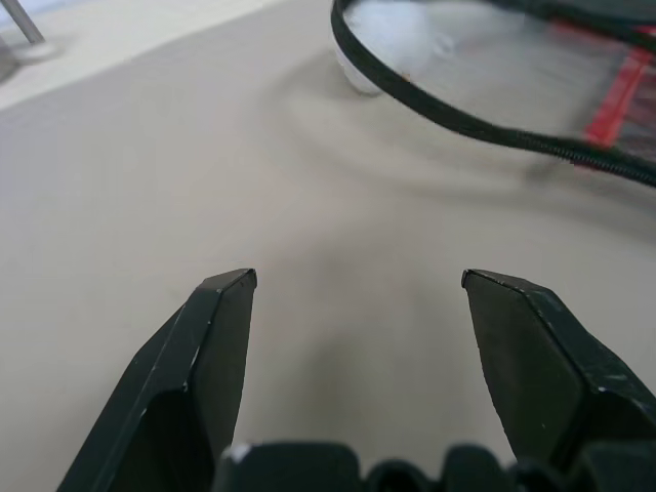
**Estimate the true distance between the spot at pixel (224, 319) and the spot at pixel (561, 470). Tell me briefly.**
Best guess: 6.1cm.

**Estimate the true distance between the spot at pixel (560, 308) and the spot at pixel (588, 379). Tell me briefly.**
Best guess: 1.6cm.

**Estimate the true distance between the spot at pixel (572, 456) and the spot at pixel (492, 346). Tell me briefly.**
Best guess: 2.7cm.

